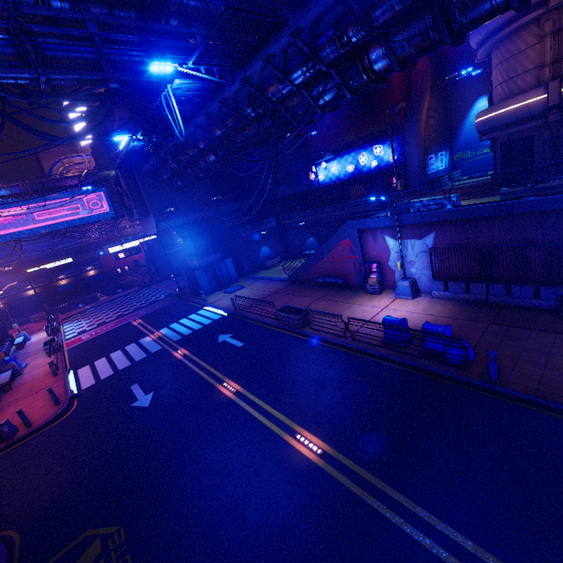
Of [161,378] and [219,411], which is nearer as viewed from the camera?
[219,411]

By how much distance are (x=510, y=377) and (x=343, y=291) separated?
11.4m

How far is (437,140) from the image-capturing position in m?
27.2

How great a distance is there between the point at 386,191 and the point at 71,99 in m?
26.7

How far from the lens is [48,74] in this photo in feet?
35.9

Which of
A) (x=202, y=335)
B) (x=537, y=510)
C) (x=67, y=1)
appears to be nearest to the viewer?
(x=537, y=510)

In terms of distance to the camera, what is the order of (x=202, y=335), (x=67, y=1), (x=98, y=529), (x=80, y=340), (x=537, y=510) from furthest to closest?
(x=80, y=340)
(x=202, y=335)
(x=67, y=1)
(x=98, y=529)
(x=537, y=510)

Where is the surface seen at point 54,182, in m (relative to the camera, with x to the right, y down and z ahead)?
(-26.86, -11.69, 33.25)

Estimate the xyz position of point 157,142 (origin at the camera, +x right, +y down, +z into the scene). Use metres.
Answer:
(-7.71, -8.70, 17.56)

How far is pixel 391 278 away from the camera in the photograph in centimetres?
1772

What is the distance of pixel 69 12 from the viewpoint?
11234 millimetres

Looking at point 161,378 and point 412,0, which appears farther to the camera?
point 161,378

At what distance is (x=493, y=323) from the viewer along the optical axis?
12008 mm

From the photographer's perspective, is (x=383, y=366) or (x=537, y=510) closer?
(x=537, y=510)

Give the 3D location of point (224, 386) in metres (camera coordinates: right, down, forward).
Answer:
(-2.65, 4.90, 13.13)

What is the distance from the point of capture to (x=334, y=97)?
10.8 m

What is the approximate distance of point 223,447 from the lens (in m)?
9.77

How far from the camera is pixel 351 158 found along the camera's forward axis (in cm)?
3042

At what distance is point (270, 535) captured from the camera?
269 inches

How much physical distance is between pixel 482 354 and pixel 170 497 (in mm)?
11648

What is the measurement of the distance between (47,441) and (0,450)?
2.25m

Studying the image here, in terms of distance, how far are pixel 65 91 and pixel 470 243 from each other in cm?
7479

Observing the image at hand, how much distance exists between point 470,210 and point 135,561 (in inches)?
674
